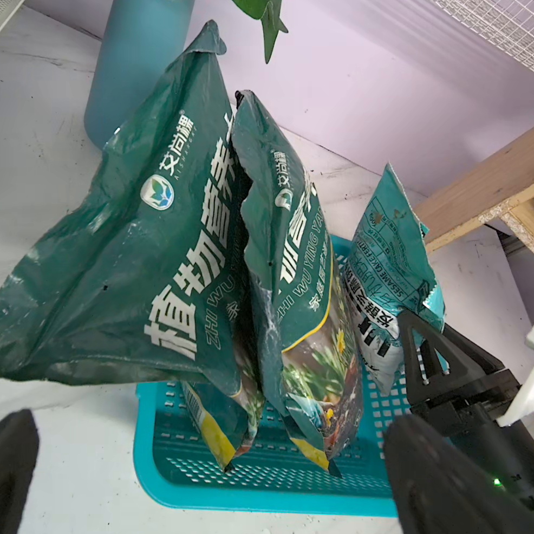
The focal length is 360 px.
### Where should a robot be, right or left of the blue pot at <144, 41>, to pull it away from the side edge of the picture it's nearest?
right

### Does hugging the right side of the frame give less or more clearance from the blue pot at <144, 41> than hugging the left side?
more

